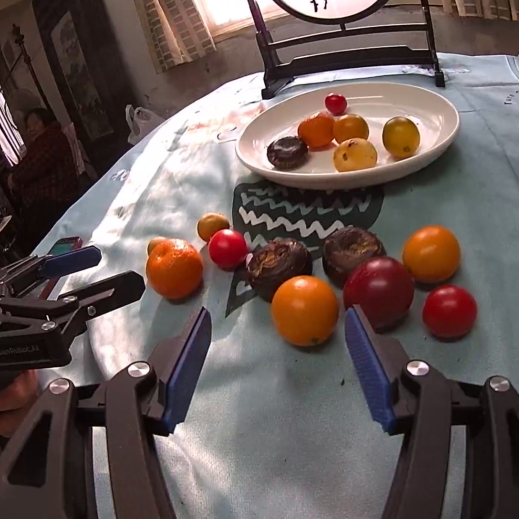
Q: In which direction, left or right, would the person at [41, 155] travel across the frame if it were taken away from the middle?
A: left
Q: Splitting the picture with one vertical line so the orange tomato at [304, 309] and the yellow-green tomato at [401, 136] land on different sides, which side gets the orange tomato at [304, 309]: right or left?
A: left
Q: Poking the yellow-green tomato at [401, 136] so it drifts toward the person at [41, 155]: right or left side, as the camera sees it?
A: right
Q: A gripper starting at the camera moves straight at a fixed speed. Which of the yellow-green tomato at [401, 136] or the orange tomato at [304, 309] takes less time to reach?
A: the orange tomato
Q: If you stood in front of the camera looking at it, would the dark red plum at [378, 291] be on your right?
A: no
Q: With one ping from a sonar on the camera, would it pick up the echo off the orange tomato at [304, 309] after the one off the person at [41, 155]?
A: no
